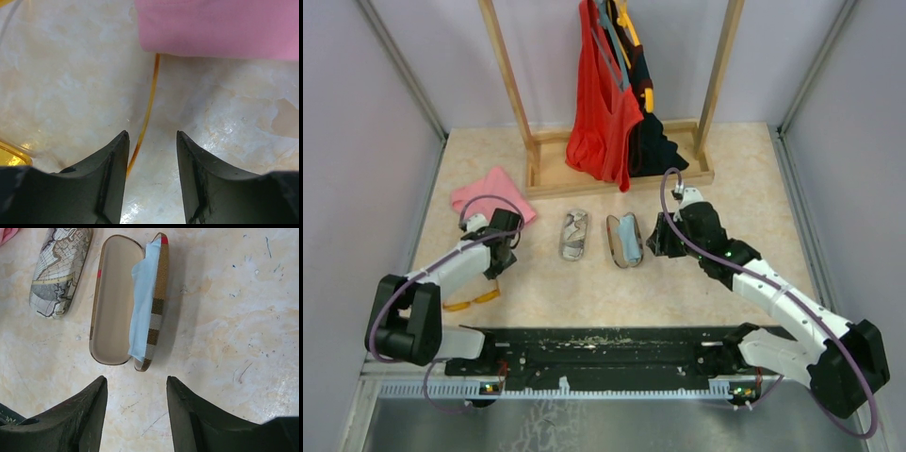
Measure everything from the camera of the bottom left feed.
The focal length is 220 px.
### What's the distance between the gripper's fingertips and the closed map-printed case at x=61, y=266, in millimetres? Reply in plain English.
From the end effector fingertips to the closed map-printed case at x=61, y=266 it is 232 millimetres.

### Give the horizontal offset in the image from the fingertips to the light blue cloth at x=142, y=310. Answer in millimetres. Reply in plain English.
To be in line with the light blue cloth at x=142, y=310, the fingertips should slide 3 millimetres to the right.

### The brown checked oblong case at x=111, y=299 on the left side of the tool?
Yes.

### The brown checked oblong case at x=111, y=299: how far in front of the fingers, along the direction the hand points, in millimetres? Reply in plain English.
Projected onto the approach axis, the distance from the fingertips to the brown checked oblong case at x=111, y=299 comes to 147 millimetres.

